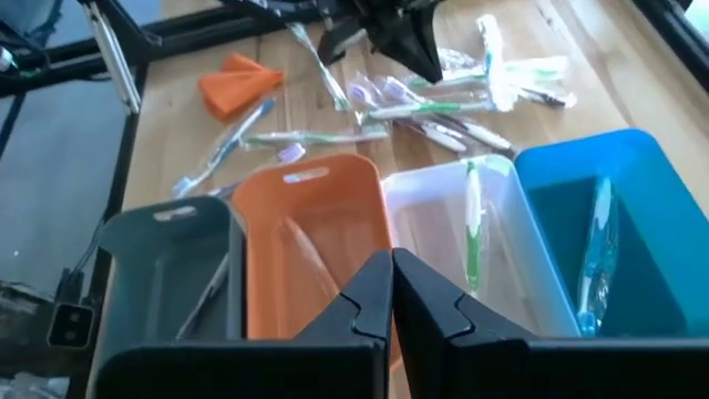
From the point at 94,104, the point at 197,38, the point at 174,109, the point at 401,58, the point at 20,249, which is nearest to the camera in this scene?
the point at 401,58

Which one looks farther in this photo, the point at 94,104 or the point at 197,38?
the point at 94,104

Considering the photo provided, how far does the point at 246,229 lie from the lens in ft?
1.178

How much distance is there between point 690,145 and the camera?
0.379 meters

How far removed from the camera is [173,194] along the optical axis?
451 mm

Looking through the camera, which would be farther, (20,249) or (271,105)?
(20,249)

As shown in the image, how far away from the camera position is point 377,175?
33.1 cm

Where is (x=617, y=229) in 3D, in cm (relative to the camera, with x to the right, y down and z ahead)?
(25.0, 3.0, 34.6)

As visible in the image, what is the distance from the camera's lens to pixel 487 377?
0.045 metres

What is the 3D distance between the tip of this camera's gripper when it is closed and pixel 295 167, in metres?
0.264

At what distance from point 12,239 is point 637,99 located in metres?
2.076

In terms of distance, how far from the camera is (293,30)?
547 millimetres

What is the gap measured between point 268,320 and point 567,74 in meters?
0.456

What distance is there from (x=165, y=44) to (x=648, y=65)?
68.6 centimetres

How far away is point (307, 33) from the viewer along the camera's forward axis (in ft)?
1.815

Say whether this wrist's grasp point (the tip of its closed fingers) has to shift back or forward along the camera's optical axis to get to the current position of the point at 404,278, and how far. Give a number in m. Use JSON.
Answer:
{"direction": "back", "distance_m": 0.026}

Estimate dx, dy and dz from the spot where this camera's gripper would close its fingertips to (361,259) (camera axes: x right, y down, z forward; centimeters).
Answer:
(-1.1, 4.5, 26.7)

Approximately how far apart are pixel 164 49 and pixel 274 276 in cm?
44.0

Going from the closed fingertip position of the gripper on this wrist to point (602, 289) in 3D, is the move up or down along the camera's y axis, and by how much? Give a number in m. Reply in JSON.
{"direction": "down", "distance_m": 0.063}

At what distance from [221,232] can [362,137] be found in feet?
0.654

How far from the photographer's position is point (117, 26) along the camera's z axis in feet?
1.706

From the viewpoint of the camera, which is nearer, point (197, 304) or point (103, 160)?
point (197, 304)

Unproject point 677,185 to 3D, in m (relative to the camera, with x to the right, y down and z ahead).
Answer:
(0.268, -0.012, 0.300)

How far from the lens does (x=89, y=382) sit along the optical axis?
362 millimetres

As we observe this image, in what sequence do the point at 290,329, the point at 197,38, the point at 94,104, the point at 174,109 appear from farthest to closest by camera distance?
the point at 94,104 → the point at 197,38 → the point at 174,109 → the point at 290,329

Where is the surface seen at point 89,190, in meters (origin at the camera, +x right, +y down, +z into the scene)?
(-1.175, -0.040, 1.526)

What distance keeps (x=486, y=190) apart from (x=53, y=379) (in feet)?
1.583
